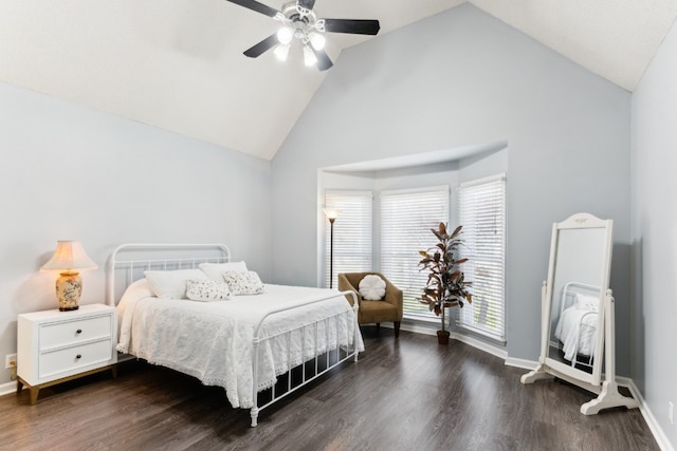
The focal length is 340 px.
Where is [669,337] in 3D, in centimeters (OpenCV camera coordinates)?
(216, 73, 225)

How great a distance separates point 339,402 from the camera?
2871mm

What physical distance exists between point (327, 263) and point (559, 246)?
3.18 meters

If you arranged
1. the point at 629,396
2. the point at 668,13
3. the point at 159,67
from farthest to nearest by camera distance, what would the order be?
the point at 159,67 > the point at 629,396 > the point at 668,13

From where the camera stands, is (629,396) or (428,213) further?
(428,213)

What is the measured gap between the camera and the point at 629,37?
2.52 meters

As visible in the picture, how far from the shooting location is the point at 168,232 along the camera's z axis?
13.9 ft

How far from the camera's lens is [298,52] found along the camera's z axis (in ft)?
15.1

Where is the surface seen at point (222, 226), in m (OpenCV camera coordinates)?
(-1.66, 0.02, 4.93)

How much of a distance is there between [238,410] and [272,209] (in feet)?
11.4

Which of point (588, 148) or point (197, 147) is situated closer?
point (588, 148)

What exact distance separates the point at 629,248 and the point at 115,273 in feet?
16.8

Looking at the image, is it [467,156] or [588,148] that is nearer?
[588,148]

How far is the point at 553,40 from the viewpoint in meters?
3.32

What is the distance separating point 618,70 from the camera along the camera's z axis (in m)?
3.00

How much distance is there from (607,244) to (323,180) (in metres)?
3.63

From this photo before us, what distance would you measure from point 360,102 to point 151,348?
12.8 ft

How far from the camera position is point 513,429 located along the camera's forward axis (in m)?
2.48

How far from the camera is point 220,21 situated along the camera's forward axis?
3.66m

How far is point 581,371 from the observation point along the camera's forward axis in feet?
9.80

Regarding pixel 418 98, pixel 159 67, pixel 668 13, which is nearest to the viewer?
pixel 668 13

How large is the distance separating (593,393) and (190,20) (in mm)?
5182

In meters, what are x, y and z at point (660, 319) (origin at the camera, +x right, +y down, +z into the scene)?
(2.27, 0.66, 2.42)
